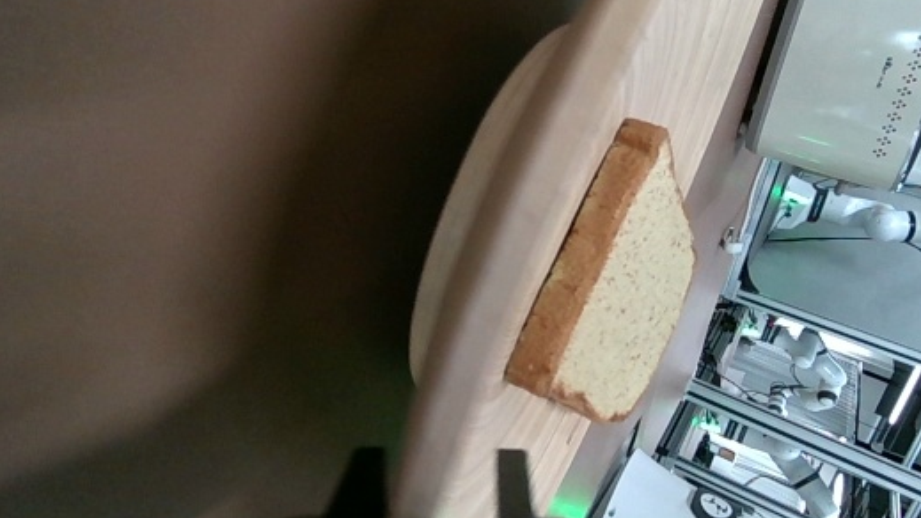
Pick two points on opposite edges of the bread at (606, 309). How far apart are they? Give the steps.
Actual size ≈ 5.8 cm
Opposite edges: (561, 406), (672, 171)
Apparent size = √((672 − 561)² + (406 − 171)²) = 260 px
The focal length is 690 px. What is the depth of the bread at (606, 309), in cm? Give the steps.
Distance = focal length × actual size ÷ apparent size = 690 × 5.8 ÷ 260 = 15.4 cm
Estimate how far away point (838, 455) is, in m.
1.32
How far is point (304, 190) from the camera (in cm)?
14.2
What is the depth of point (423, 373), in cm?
11.5
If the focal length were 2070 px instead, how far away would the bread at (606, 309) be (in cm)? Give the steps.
Distance = focal length × actual size ÷ apparent size = 2070 × 5.8 ÷ 260 = 46.2 cm
